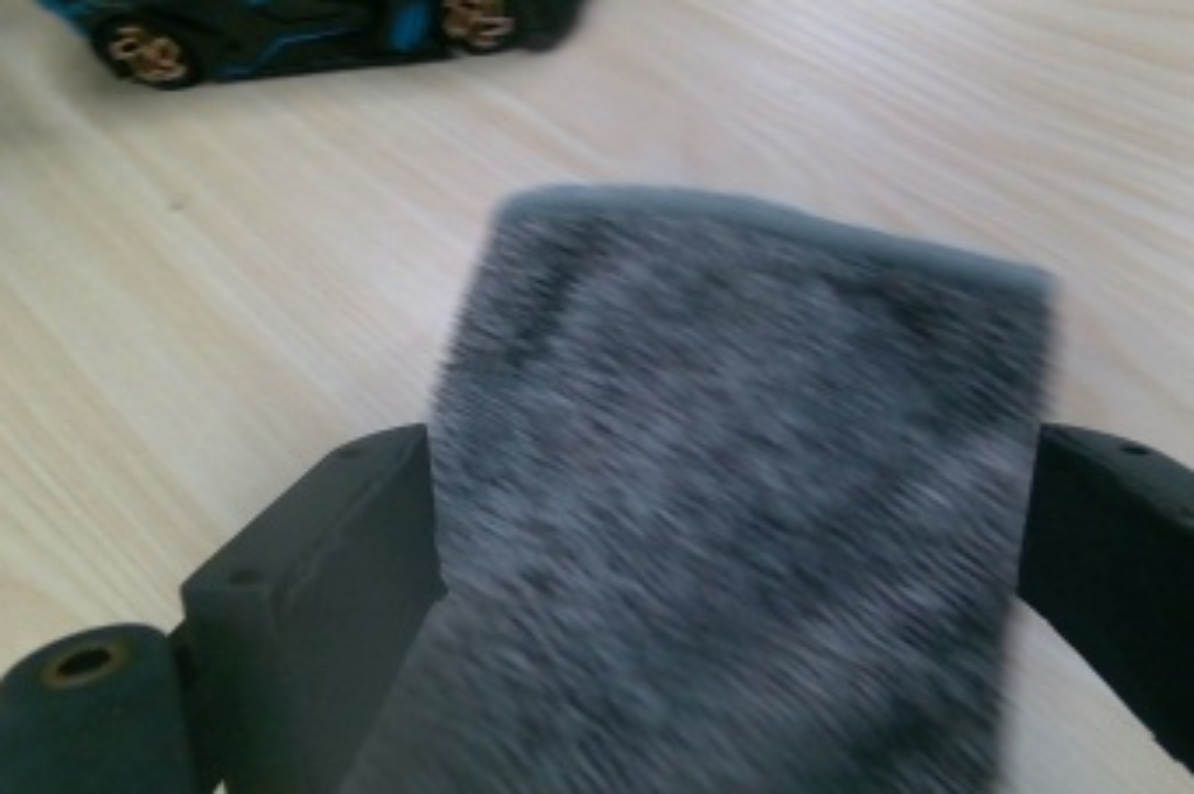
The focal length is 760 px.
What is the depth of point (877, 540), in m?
0.138
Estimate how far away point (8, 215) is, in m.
0.197
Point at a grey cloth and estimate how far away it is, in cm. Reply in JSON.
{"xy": [737, 417], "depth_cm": 15.8}
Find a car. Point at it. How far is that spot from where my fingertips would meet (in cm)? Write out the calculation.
Where the fingertips would meet: at (720, 463), depth ≈ 11.2 cm
Car: at (169, 43), depth ≈ 20.6 cm
Forward = object depth − fingertip depth = 20.6 − 11.2 = 9.4 cm
Right of the fingertips ≈ -14.2 cm
Down from the fingertips ≈ -10.9 cm
Straight-line distance = √(forward² + right² + down²) = √(9.4² + (-14.2)² + (-10.9)²) = 20.2 cm
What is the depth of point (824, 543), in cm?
13.8
